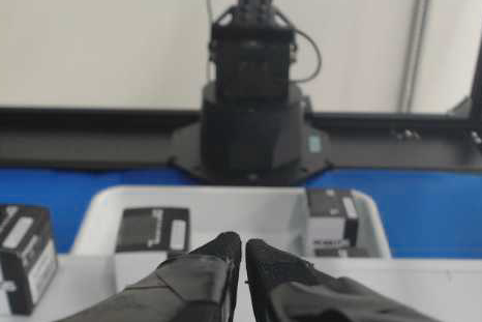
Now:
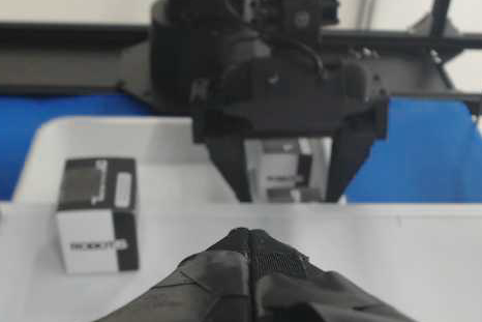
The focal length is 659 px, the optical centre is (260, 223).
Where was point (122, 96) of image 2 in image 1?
[173, 171]
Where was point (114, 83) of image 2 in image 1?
[166, 158]
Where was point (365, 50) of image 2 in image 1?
[407, 132]
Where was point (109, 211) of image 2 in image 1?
[164, 253]
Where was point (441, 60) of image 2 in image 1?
[481, 140]
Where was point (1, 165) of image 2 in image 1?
[57, 230]
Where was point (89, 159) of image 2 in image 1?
[146, 209]
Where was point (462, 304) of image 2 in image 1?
out of view
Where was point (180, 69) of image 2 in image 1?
[229, 145]
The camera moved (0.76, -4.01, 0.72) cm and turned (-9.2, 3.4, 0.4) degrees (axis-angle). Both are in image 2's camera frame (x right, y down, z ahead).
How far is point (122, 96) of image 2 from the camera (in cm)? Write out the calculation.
Same point in image 1: (173, 171)
Lens distortion: small
With the camera's turn undone = (173, 171) rotated by (9.2, -3.4, -0.4) degrees = (129, 62)
Disparity in y = 62 − 96 = -34 px
Pixels from centre = 62 − 223 = -161 px
Depth = (focal length × move down − pixels from centre × move ahead) ÷ disparity = (659 × (-4.01) − (-161) × 0.72) ÷ (-34) = (-2642.59 − (-115.92)) ÷ (-34) = -2526.67 ÷ (-34) = 74.3 cm
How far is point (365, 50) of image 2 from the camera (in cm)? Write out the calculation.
Same point in image 1: (407, 132)
Lens distortion: small
With the camera's turn undone = (407, 132) rotated by (9.2, -3.4, -0.4) degrees = (370, 22)
Disparity in y = 22 − 50 = -28 px
Pixels from centre = 22 − 223 = -201 px
Depth = (focal length × move down − pixels from centre × move ahead) ÷ disparity = (659 × (-4.01) − (-201) × 0.72) ÷ (-28) = (-2642.59 − (-144.72)) ÷ (-28) = -2497.87 ÷ (-28) = 89.2 cm
